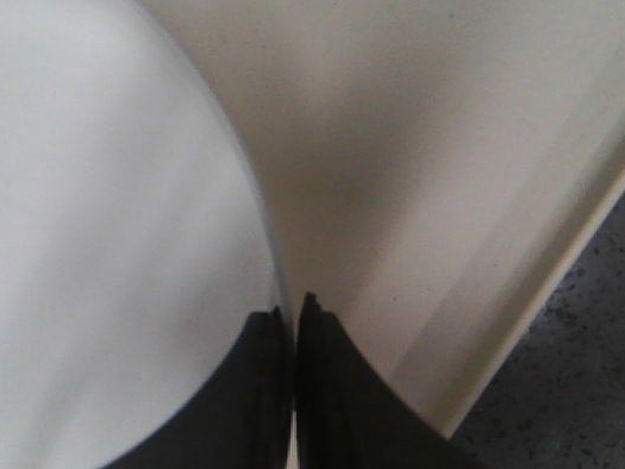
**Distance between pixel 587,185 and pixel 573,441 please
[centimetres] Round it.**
7 cm

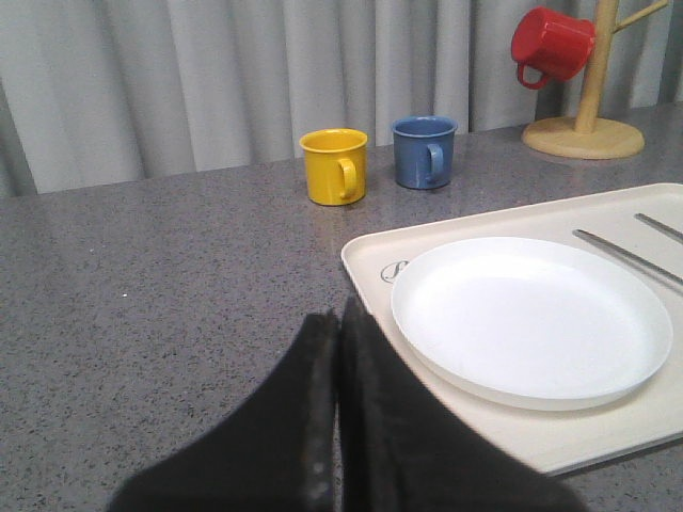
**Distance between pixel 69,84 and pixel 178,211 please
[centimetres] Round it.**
21 cm

